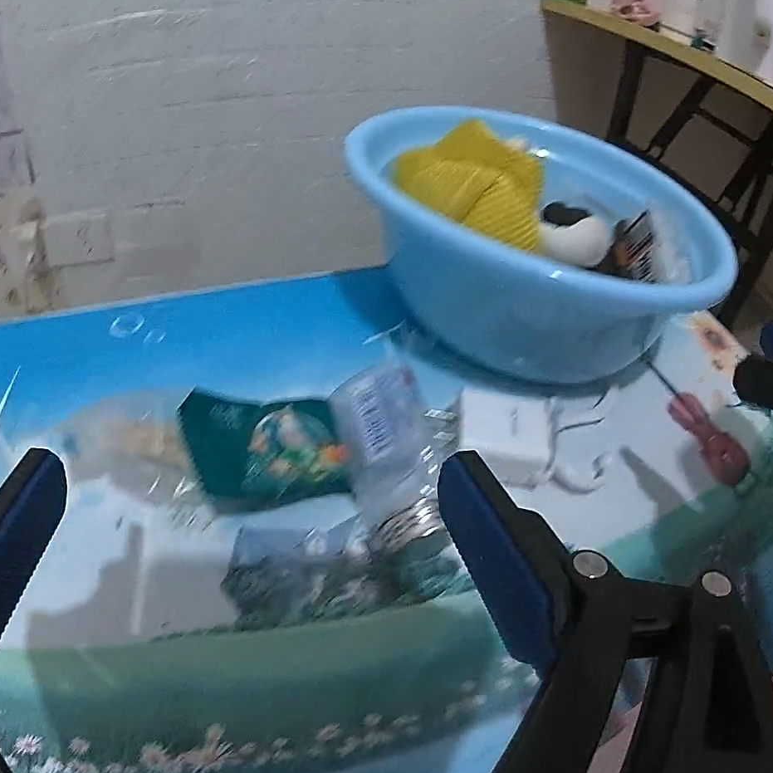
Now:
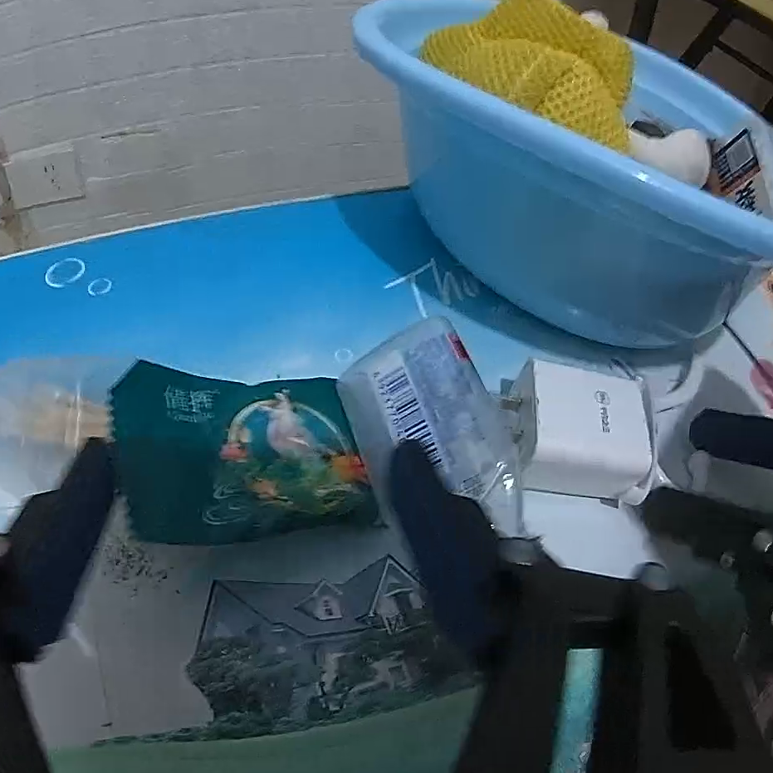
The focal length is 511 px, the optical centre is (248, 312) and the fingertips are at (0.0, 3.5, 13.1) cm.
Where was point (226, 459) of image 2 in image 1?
[252, 451]
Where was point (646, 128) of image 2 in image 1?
[564, 216]
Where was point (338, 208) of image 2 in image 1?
[333, 282]
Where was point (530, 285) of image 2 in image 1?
[473, 341]
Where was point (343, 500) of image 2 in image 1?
[328, 474]
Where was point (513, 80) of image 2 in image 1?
[451, 195]
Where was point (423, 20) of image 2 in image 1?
[401, 134]
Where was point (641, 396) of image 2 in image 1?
[547, 413]
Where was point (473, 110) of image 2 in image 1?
[417, 225]
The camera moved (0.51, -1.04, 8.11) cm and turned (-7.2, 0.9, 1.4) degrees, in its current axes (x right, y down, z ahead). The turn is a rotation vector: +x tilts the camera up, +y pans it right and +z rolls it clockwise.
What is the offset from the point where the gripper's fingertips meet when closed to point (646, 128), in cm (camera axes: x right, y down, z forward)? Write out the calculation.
Same point in image 1: (564, 216)
Lens distortion: too large to triangulate
Estimated depth ≈ 18.1 cm
Right of the camera ≈ 19.4 cm
Down from the camera ≈ -9.0 cm
Offset = (right, down, depth) − fingertips = (19.4, -9.0, 18.1) − (0.0, 3.5, 13.1) = (19.4, -12.5, 5.0) cm
If I closed now, would that point be between the fingertips? no
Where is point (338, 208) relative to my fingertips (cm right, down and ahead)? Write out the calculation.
Same point in image 1: (333, 282)
Lens distortion: small
With the camera's turn undone = (333, 282) rotated by (7.2, -0.9, -1.4) degrees = (324, 215)
Parallax in x = 324 − 338 = -14 px
Pixels from centre = 324 − 248 = 76 px
Depth = (focal length × move right − pixels from centre × move ahead) / parallax = (511 × 0.51 − 76 × 8.11) / (-14) = (260.61 − 616.36) / (-14) = -355.75 / (-14) = 25.4 cm
Right of the camera ≈ 4.6 cm
Down from the camera ≈ -5.3 cm
Offset = (right, down, depth) − fingertips = (4.6, -5.3, 25.4) − (0.0, 3.5, 13.1) = (4.6, -8.8, 12.3) cm
If I closed now, would that point be between the fingertips? no
